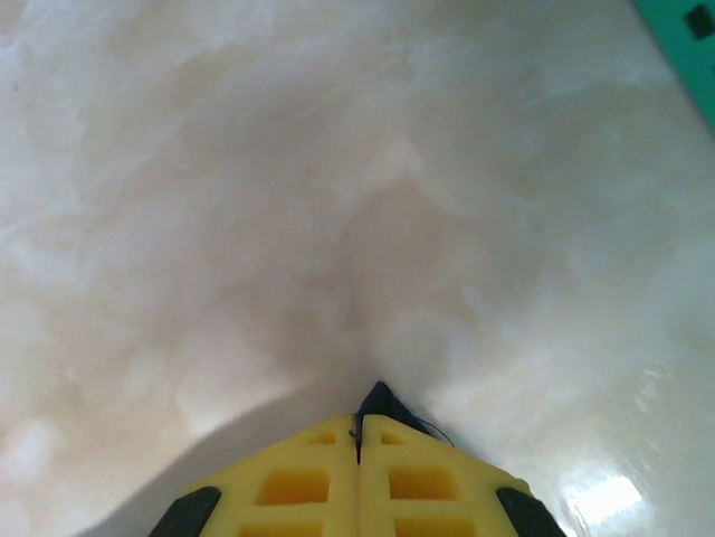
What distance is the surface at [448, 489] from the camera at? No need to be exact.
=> 3 inches
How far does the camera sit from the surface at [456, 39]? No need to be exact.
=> 4 inches
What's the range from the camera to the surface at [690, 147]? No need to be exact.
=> 4 inches
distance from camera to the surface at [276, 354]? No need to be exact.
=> 4 inches
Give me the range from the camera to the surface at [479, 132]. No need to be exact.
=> 4 inches
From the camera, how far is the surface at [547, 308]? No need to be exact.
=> 4 inches
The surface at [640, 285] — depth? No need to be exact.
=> 4 inches
